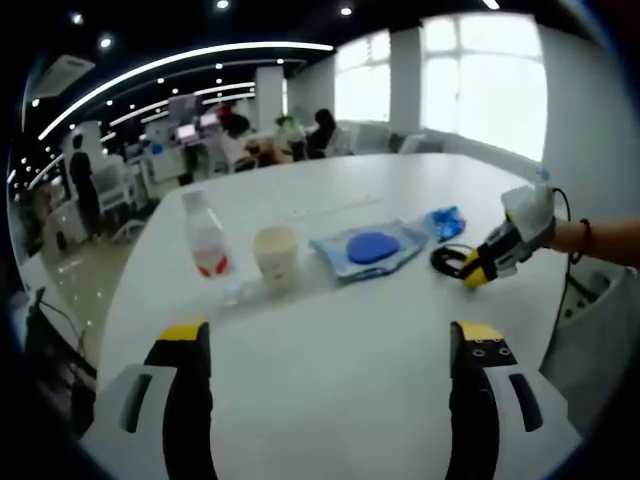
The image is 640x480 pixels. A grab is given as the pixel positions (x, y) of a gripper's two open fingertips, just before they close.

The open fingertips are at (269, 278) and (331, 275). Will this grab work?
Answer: No

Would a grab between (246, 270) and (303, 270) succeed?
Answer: Yes

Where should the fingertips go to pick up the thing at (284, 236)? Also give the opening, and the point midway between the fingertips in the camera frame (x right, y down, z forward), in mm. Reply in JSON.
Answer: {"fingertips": [[249, 261], [304, 251]], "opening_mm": 84, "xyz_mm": [-76, 33, 308]}

